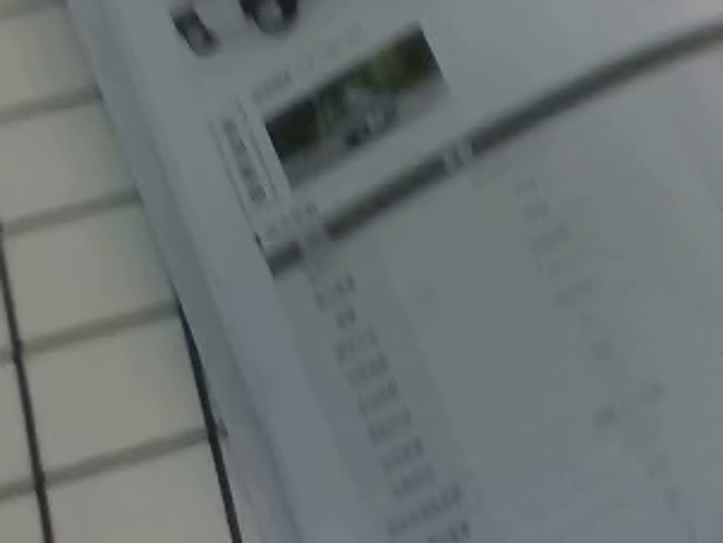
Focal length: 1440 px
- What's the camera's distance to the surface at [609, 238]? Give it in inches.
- ~14.6 inches.
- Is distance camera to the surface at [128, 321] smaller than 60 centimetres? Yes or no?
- Yes.
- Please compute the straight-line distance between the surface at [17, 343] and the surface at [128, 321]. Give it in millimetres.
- ~32 millimetres.
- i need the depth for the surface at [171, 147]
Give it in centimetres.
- ~43.5 centimetres.
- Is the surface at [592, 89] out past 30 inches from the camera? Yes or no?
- No.
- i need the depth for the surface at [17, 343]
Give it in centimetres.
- ~42.6 centimetres.
